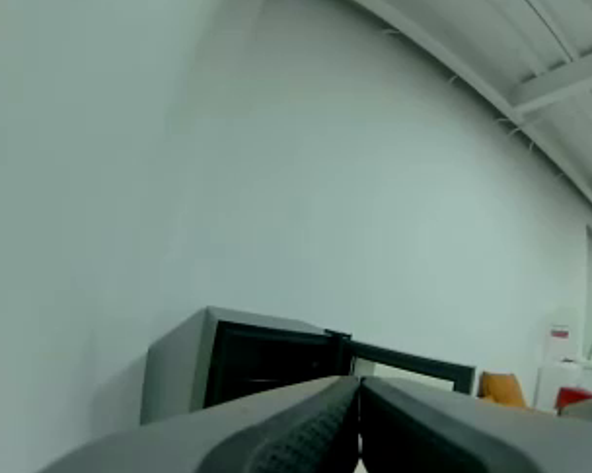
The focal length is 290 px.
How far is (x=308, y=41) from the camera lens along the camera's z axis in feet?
4.55

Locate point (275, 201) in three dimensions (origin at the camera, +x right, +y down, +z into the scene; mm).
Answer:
(-86, -145, 1224)

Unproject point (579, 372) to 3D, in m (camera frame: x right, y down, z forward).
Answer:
(2.276, 1.187, 1.621)

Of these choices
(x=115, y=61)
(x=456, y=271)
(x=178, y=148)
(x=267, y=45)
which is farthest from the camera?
(x=456, y=271)

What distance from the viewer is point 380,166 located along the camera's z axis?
145.7cm

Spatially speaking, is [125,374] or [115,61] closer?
[115,61]

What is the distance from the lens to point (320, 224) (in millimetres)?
1289

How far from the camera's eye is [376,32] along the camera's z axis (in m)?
1.59

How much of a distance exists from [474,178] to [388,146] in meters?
0.78

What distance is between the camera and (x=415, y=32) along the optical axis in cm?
149.4

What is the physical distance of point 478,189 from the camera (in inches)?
69.37

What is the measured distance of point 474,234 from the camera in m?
1.69

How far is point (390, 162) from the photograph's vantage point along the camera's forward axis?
1.49m

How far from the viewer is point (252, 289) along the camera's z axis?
1143 millimetres

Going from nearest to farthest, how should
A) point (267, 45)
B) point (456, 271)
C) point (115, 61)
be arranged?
point (115, 61) < point (267, 45) < point (456, 271)

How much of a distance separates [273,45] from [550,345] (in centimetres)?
306.5

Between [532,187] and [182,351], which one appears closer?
[182,351]

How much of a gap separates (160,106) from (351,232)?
0.93 meters

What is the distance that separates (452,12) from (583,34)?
0.94 meters

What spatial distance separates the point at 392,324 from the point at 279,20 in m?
1.67

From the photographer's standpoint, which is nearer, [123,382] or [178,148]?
[123,382]

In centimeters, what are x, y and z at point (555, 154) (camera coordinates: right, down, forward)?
(251.0, -80.8, 212.1)

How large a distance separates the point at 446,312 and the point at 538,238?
1.42 metres
